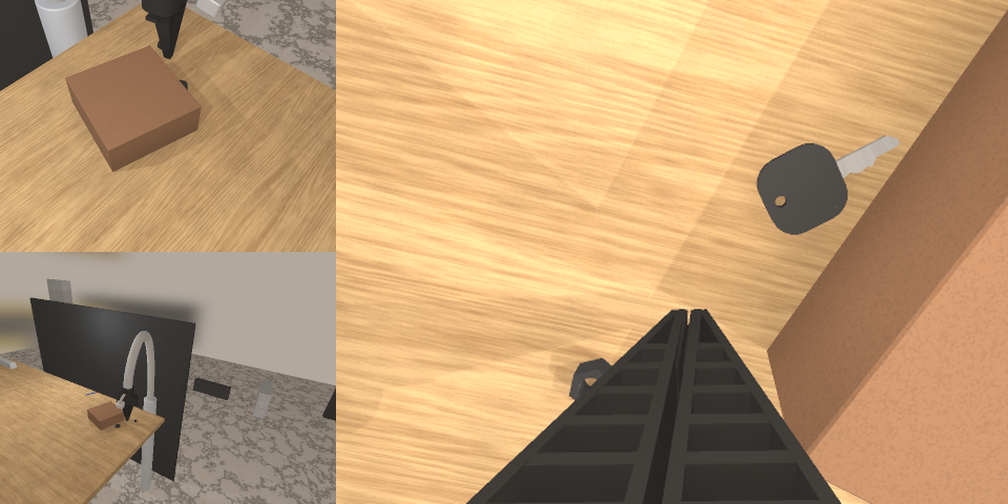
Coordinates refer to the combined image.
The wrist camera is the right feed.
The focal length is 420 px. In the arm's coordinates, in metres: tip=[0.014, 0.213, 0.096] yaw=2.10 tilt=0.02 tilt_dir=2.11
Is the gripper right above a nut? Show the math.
Nut: at (586, 371)
Spot straight below the gripper: (692, 301)
Error right in the picture ≈ -0.040 m
Error up in the picture ≈ -0.024 m
Picture right, in the arm's axes = (cos(yaw), sin(yaw)) = (cos(2.10), sin(2.10)) = (-0.505, 0.863)
Picture up, in the arm's axes = (-sin(yaw), cos(yaw)) = (-0.863, -0.505)
Move = error right * picture right + error up * picture up = -0.040 * (-0.505, 0.863) + (-0.024) * (-0.863, -0.505) = (0.041, -0.022) m
Goal = tip + move = (0.014, 0.213) + (0.041, -0.022) = (0.055, 0.191) m
Length of the move = sqrt(0.041^2 + (-0.022)^2) = 0.047 m
Lined up (within 0.02 m)? 0.047 >= 0.02, so no
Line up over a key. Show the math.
Key: at (812, 184)
Spot straight below the gripper: (692, 301)
Error right in the picture ≈ 0.042 m
Error up in the picture ≈ 0.045 m
Picture right, in the arm's axes = (cos(yaw), sin(yaw)) = (cos(2.10), sin(2.10)) = (-0.505, 0.863)
Picture up, in the arm's axes = (-sin(yaw), cos(yaw)) = (-0.863, -0.505)
Move = error right * picture right + error up * picture up = 0.042 * (-0.505, 0.863) + 0.045 * (-0.863, -0.505) = (-0.060, 0.014) m
Goal = tip + move = (0.014, 0.213) + (-0.060, 0.014) = (-0.046, 0.227) m
Length of the move = sqrt((-0.060)^2 + 0.014^2) = 0.062 m
Lined up to begin with (within 0.02 m)? 0.062 >= 0.02, so no
